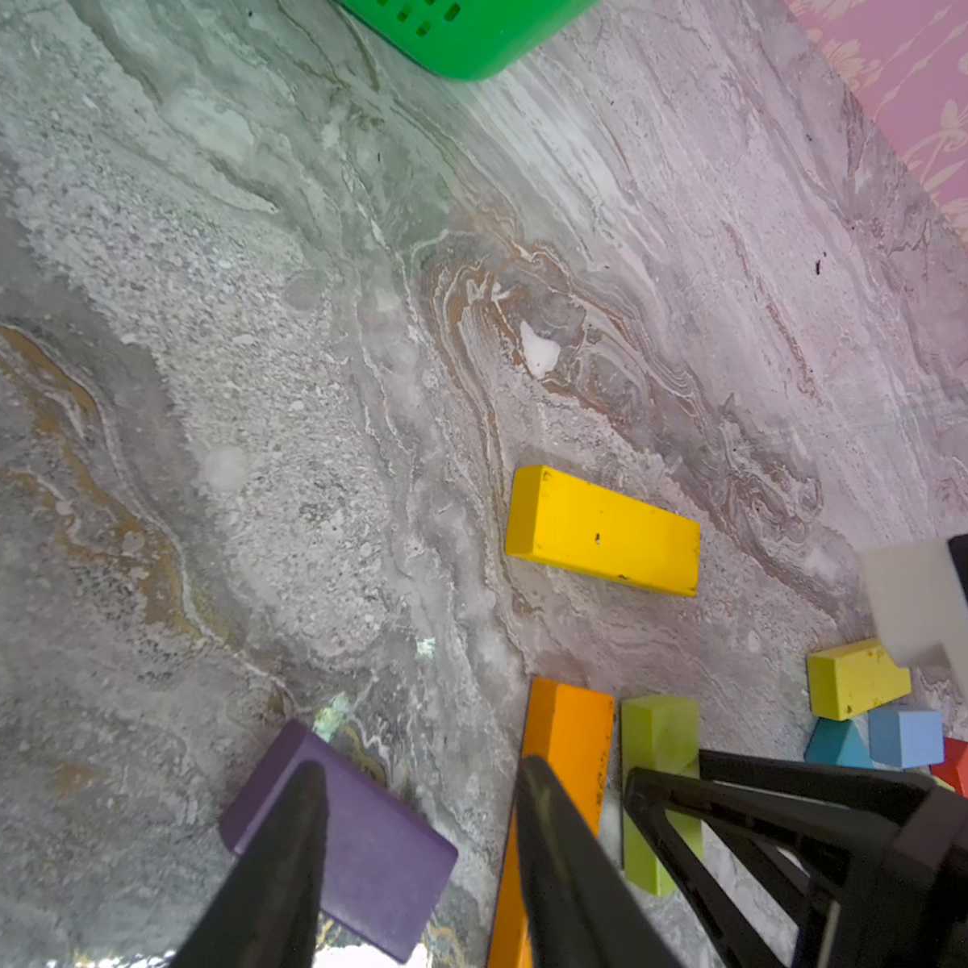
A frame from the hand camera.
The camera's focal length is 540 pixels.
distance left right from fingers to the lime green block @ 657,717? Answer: Looks like 8.7 cm to the right.
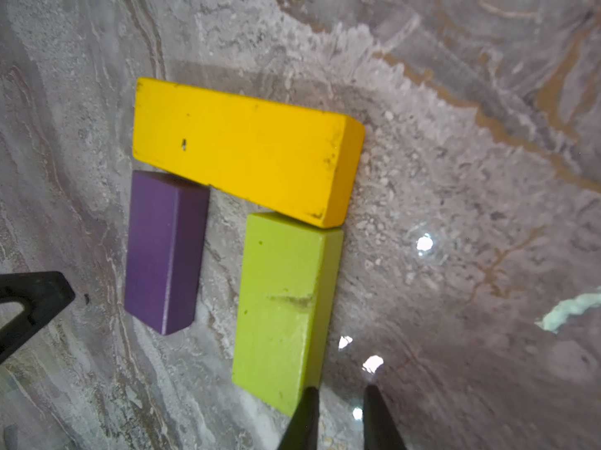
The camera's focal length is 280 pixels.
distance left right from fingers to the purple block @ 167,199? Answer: Looks like 6.7 cm to the left.
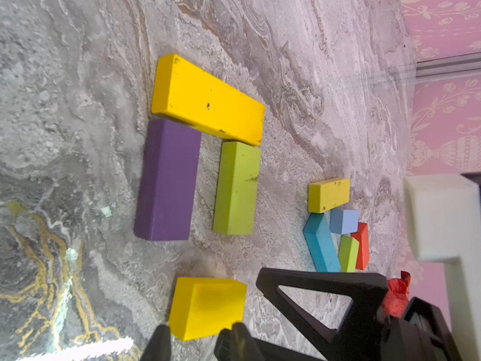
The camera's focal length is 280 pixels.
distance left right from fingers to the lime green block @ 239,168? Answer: Looks like 2.6 cm to the right.
